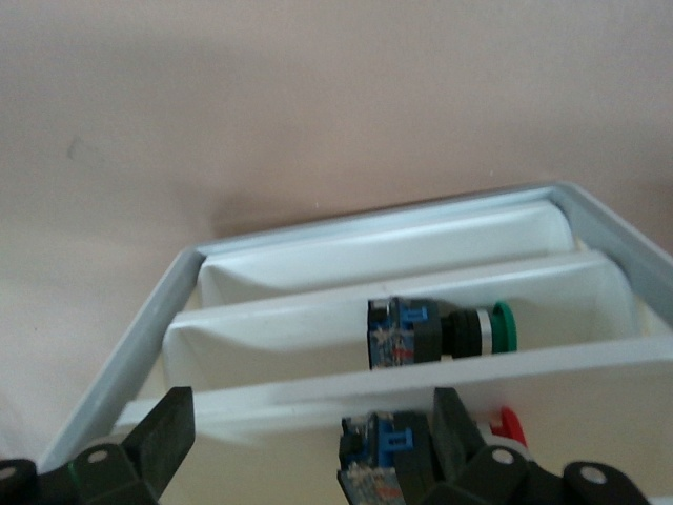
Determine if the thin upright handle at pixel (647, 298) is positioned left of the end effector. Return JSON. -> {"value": null}
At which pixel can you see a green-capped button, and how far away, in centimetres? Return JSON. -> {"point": [442, 331], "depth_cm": 21.4}
